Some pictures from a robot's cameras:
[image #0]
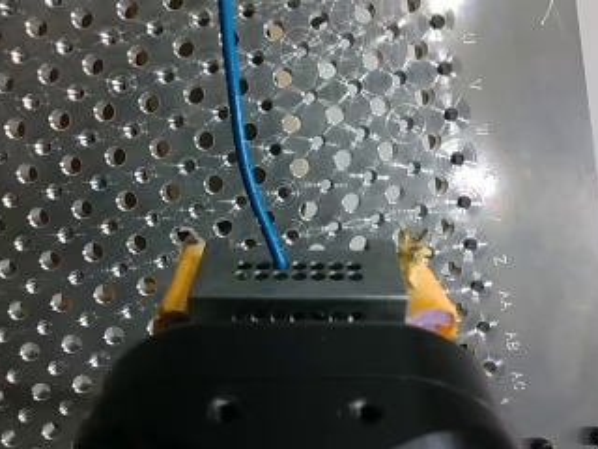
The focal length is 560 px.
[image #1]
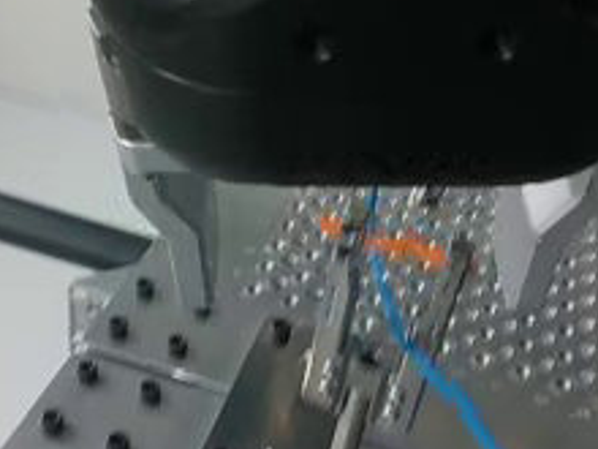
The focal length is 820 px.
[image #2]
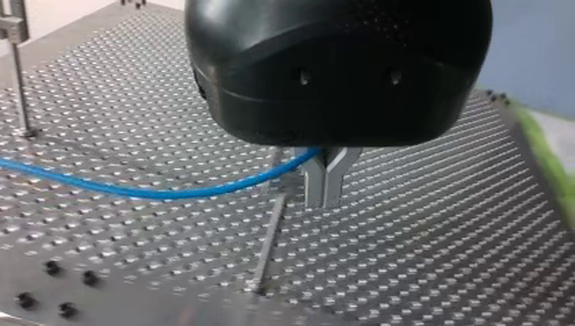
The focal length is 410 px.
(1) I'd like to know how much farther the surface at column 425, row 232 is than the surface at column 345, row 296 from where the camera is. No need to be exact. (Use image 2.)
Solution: 96 mm
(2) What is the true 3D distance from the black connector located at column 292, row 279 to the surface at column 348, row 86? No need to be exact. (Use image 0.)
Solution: 159 mm
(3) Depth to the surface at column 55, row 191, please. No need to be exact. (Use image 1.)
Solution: 1618 mm
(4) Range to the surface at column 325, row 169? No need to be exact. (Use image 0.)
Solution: 253 mm
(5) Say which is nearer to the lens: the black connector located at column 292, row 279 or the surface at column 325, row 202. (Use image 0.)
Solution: the black connector located at column 292, row 279
